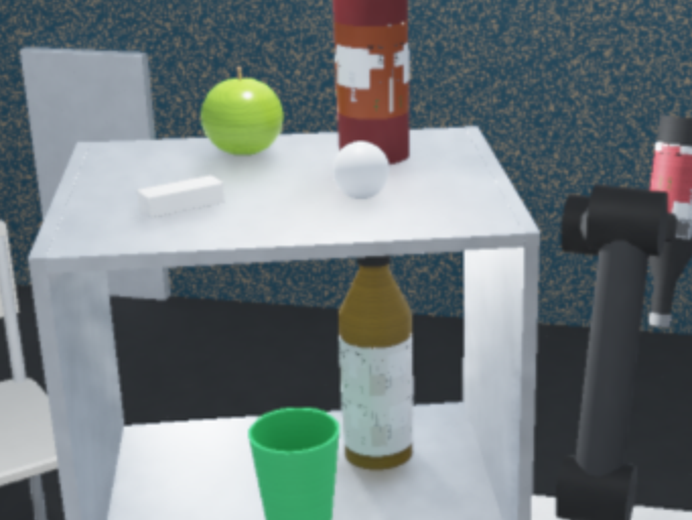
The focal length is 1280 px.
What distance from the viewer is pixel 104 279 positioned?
117.4 cm

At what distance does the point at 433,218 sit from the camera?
3.081 feet

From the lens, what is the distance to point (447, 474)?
3.736 ft

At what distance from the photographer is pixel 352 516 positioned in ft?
3.551

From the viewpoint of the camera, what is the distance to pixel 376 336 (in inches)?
43.36

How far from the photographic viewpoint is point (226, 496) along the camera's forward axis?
112.2 centimetres

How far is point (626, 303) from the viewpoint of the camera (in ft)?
4.585
